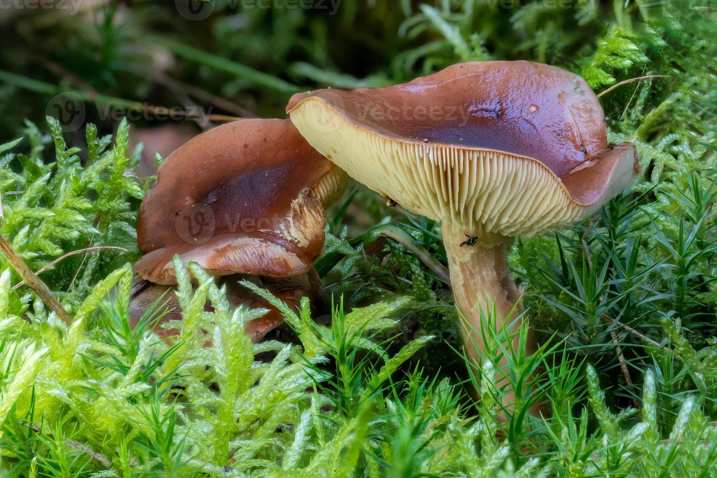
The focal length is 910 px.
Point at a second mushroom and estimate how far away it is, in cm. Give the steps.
Position in the image: (237, 216)
Edges: (129, 311), (319, 154)
Span in pixels = √((319 - 129)² + (311 - 154)²) = 246 px
Physical span ≈ 5.3 cm
Distance from the camera = focal length · physical span / span in pixels = 910 · 5.3 / 246 = 19.6 cm
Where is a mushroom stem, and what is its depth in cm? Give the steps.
Position in the image: (483, 291)
Edges: (459, 227), (510, 408)
Span in pixels = √((510 - 459)² + (408 - 227)²) = 188 px
Physical span ≈ 3.9 cm
Distance from the camera = focal length · physical span / span in pixels = 910 · 3.9 / 188 = 18.9 cm
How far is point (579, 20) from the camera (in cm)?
27.3
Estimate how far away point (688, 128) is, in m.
0.227
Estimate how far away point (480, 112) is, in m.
0.190
